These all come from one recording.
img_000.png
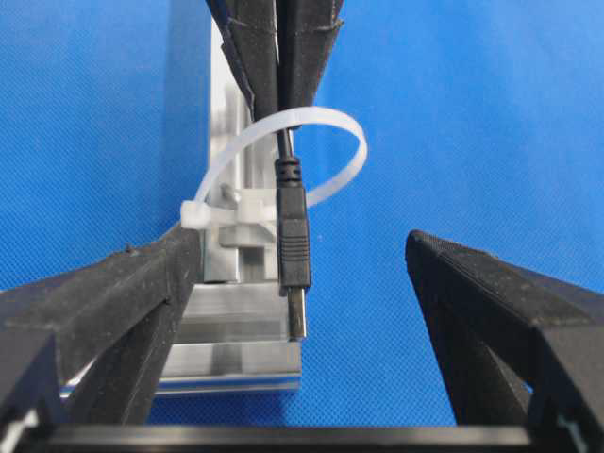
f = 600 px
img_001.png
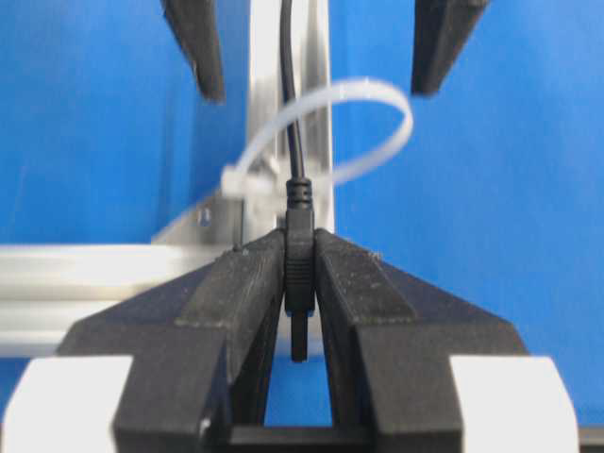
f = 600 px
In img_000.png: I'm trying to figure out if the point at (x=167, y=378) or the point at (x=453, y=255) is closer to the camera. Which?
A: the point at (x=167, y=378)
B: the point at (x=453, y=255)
B
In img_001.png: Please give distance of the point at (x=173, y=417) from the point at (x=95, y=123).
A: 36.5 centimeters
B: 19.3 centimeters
B
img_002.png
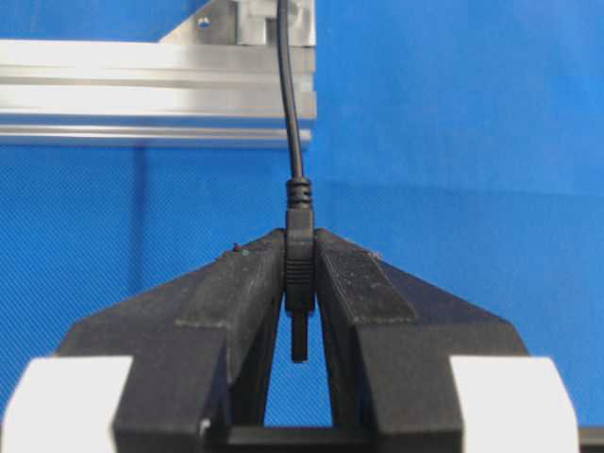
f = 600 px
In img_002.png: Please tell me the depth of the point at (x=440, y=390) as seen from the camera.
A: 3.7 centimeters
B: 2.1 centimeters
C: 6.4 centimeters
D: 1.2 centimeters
C
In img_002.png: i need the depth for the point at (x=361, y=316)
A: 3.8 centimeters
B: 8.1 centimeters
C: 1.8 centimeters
B
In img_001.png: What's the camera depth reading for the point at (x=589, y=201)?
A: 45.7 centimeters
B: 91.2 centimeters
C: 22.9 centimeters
C
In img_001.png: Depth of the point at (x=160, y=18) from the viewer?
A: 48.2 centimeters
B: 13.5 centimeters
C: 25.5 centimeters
C
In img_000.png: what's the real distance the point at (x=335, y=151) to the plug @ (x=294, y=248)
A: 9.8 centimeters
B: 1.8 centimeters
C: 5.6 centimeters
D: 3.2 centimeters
A
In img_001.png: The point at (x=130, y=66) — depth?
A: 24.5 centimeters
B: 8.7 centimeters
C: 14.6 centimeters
A
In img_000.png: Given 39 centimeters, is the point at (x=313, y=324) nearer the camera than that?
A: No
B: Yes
B
